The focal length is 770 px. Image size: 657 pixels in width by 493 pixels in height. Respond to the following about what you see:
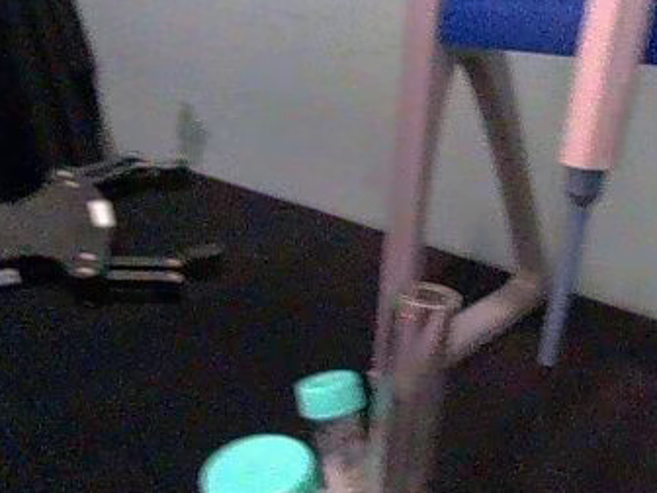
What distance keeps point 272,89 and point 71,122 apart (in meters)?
0.382

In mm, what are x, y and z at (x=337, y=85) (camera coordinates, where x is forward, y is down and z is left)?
(686, -141, -9)

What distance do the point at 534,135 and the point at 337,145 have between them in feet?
0.741

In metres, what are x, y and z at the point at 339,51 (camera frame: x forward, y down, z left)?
(0.667, -0.166, -0.011)

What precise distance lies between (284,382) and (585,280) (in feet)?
0.754

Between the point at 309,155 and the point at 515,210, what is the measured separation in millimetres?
288

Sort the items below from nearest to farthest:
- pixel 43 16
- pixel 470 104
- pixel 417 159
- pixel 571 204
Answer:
pixel 571 204, pixel 417 159, pixel 470 104, pixel 43 16

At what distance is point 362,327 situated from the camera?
551 mm

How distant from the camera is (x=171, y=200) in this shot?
2.776 ft

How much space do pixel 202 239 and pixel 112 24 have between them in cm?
35.6

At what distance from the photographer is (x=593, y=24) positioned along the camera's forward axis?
1.010ft

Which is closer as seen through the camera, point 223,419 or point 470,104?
point 223,419

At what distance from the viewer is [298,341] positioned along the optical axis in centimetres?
54.4

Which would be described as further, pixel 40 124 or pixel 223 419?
pixel 40 124

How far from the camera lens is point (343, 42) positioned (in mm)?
659

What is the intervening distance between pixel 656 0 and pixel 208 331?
1.243 ft

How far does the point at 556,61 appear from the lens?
509 mm

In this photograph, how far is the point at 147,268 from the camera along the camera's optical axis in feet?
1.337

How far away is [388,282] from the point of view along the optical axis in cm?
45.7

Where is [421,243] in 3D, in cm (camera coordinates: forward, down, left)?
(44.3, -0.2, -5.4)

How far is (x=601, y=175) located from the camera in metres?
0.327

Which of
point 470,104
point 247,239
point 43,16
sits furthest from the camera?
point 43,16

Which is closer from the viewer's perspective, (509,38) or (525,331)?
(509,38)
